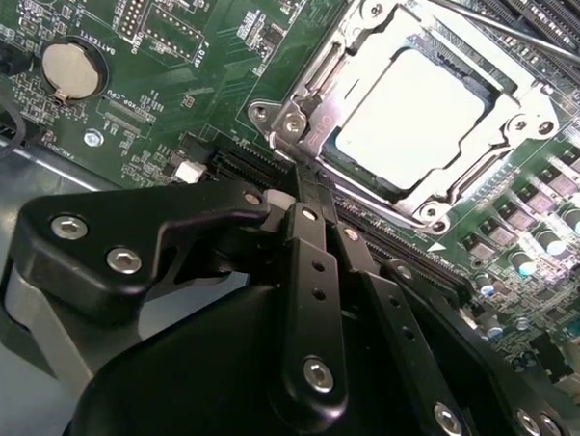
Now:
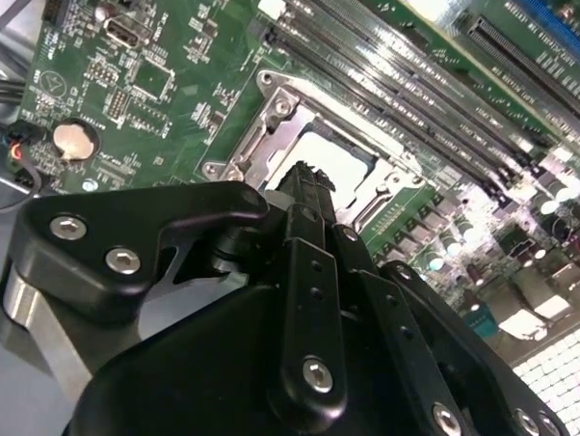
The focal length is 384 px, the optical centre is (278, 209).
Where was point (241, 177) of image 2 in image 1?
[303, 123]
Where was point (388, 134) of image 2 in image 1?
[515, 58]
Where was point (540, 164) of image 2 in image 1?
out of view
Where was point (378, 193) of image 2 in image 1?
[491, 146]
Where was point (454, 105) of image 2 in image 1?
out of view
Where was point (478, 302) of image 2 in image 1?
out of view
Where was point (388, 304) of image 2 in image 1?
on the gripper
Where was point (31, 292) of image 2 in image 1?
on the gripper
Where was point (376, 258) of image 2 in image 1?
[471, 239]
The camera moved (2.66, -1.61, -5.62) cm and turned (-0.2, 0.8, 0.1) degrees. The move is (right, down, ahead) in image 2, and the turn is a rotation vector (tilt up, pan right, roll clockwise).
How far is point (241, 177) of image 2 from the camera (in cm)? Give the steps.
Same point in image 1: (303, 123)
Lens distortion: small
With the camera's turn undone = (303, 123) rotated by (0.2, -0.8, -0.1) degrees = (297, 122)
Disparity in x = 297 - 241 = 56 px
Pixels from centre = 297 - 278 = 19 px
Depth = (focal length × move right - pixels from centre × move ahead) / disparity = (384 × 2.66 - 19 × (-5.62)) / 56 = (1021.44 - (-106.78)) / 56 = 1128.22 / 56 = 20.1 cm
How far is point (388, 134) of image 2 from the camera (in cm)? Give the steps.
Same point in image 1: (515, 58)
Lens distortion: small
With the camera's turn undone = (515, 58) rotated by (0.2, -0.8, -0.1) degrees = (508, 57)
Disparity in x = 508 - 388 = 120 px
Pixels from centre = 508 - 278 = 230 px
Depth = (focal length × move right - pixels from centre × move ahead) / disparity = (384 × 2.66 - 230 × (-5.62)) / 120 = (1021.44 - (-1292.6)) / 120 = 2314.04 / 120 = 19.3 cm
